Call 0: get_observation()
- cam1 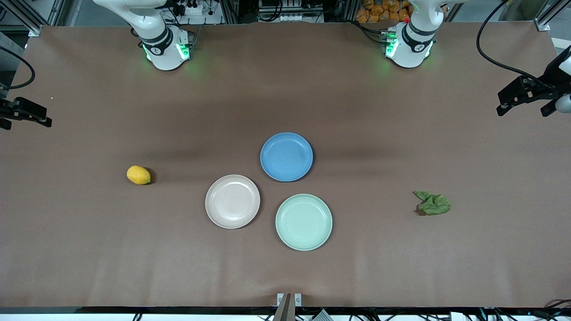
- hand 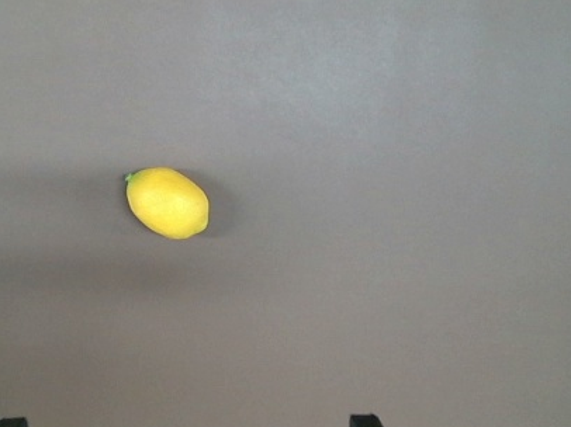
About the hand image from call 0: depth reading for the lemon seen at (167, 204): 51.5cm.
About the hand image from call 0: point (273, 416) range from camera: 63.2cm.
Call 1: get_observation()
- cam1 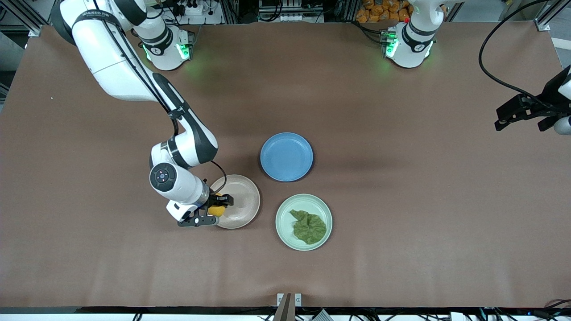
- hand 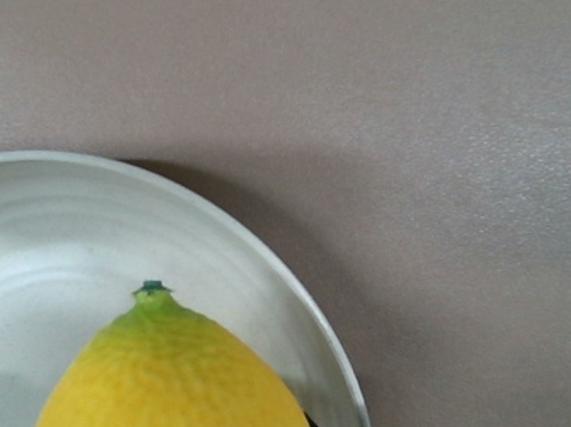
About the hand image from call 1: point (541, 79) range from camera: 17.5cm.
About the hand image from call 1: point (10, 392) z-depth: 18.6cm.
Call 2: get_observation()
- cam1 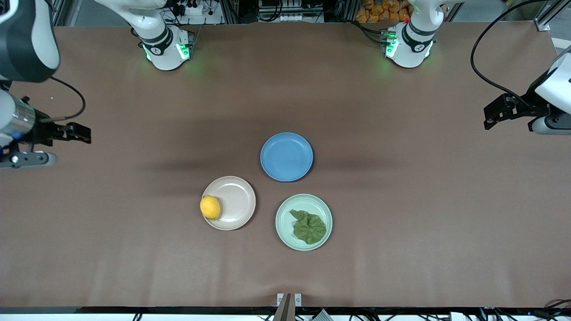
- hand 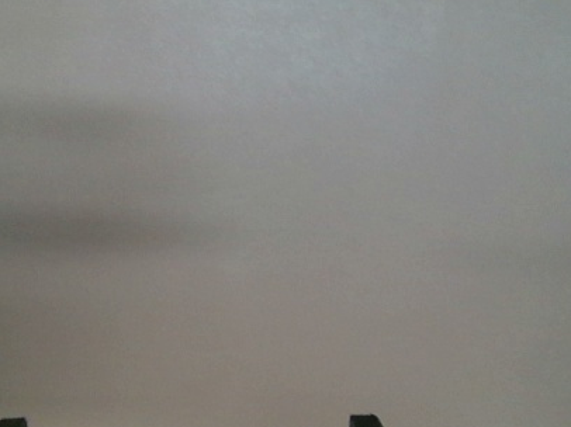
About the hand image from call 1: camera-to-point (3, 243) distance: 17.7cm.
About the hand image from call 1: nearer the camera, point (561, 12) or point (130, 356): Point (130, 356).
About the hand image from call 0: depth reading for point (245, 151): 57.3cm.
